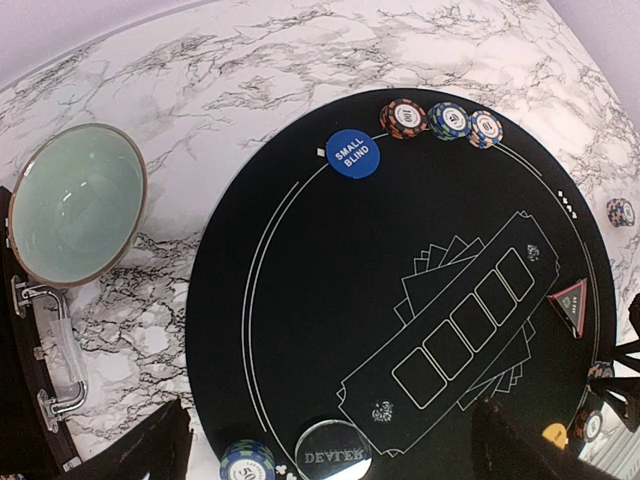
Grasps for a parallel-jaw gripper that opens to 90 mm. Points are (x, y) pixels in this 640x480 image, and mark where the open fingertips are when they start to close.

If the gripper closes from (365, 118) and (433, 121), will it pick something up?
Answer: No

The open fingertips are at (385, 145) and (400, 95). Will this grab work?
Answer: Yes

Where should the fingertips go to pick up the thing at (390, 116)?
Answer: [[397, 93], [408, 154]]

